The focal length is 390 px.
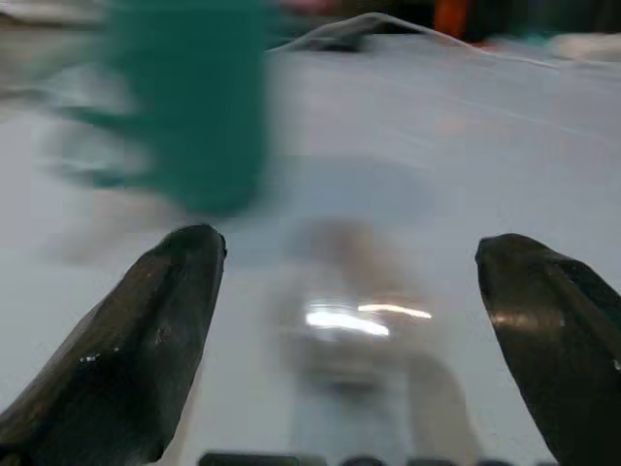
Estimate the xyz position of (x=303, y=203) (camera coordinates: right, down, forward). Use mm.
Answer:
(-4, -13, 205)

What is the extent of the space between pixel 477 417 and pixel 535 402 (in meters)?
0.041

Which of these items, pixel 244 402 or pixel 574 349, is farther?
pixel 244 402

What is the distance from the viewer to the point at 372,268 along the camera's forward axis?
0.163 meters

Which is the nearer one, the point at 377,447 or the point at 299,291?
the point at 377,447

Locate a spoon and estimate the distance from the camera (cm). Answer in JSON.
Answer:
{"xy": [353, 319], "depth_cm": 14.2}

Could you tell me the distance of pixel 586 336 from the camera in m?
0.063

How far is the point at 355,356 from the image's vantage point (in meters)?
0.131

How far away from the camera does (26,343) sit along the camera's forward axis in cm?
13.4

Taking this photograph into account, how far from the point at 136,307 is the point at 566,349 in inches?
2.86

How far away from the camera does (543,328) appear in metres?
0.074

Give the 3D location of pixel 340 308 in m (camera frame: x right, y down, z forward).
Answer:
(0.011, 0.029, 0.145)

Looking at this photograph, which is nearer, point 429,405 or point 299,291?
point 429,405

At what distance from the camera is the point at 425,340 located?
0.133 meters

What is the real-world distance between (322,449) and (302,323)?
42 millimetres

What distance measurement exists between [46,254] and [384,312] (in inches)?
5.76

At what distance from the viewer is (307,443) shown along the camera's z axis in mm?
108

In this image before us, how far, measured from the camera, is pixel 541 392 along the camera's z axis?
7.6 cm
